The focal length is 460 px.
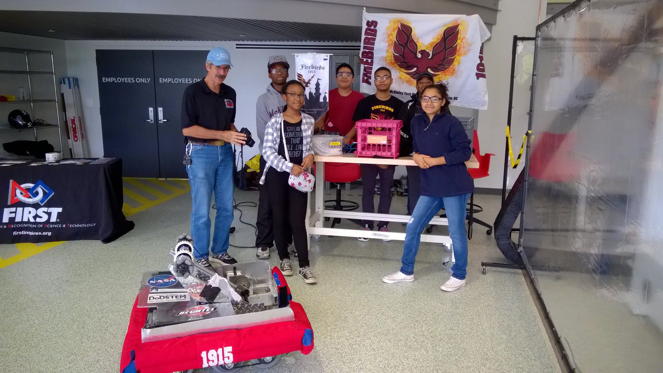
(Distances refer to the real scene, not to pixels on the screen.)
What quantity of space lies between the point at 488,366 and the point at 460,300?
2.75 ft

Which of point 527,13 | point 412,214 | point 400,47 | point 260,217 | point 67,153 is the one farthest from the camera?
point 67,153

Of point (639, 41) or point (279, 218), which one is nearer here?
point (639, 41)

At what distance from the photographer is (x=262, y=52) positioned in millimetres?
7410

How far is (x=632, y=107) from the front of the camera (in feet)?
5.57

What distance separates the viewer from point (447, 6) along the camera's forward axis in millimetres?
5402

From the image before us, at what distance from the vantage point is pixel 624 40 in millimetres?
1788

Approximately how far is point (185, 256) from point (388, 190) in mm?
2494

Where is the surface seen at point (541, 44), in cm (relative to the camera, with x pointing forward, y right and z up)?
(343, 158, 107)

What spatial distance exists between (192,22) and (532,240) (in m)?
4.31

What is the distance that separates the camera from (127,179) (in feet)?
25.6

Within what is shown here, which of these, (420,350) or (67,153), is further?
(67,153)

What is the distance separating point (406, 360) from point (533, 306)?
4.03 feet

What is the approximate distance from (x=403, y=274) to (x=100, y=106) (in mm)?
6552

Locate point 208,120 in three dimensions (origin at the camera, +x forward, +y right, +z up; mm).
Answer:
(3520, -951, 507)

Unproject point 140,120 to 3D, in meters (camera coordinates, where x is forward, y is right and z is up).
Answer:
(7.79, -3.25, 1.13)

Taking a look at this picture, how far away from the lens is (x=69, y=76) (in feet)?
25.4

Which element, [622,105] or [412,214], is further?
[412,214]

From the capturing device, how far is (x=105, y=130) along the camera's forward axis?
312 inches

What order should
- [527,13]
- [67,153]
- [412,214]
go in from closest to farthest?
1. [412,214]
2. [527,13]
3. [67,153]

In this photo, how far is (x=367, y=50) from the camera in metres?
5.00

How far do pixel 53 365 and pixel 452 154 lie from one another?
8.90 feet

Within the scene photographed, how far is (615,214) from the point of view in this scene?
70.7 inches
